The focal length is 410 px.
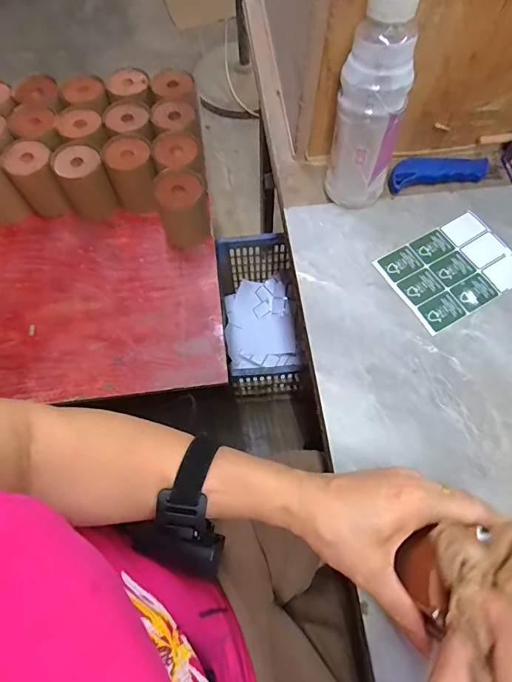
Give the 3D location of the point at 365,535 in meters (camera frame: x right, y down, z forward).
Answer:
(0.076, 0.136, 0.287)

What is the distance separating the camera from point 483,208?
0.48 meters

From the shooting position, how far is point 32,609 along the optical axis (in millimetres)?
175

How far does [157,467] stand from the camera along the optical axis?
0.29 meters

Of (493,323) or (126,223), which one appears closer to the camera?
(493,323)

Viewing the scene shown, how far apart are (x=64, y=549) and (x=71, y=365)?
1.724ft

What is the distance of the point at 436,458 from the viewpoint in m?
0.37

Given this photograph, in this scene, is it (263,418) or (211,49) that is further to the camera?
(211,49)

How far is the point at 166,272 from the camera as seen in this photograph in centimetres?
76.1

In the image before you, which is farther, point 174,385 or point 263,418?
point 263,418

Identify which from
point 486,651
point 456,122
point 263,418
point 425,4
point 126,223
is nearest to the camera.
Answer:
point 486,651

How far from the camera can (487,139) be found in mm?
511

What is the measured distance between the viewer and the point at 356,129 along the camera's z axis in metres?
0.40

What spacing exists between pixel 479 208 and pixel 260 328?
67.5 cm

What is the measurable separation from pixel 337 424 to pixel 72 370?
47.1 centimetres

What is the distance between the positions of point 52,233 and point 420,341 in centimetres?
70.2

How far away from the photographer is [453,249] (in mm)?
459

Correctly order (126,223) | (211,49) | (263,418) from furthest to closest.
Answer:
(211,49)
(263,418)
(126,223)

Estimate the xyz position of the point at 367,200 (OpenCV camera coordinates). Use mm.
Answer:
(128, -162, 473)

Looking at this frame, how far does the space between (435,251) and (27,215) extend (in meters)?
0.75

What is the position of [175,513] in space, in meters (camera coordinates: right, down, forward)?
(-0.058, 0.124, 0.295)

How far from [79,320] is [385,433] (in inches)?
22.15

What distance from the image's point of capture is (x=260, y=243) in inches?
39.28
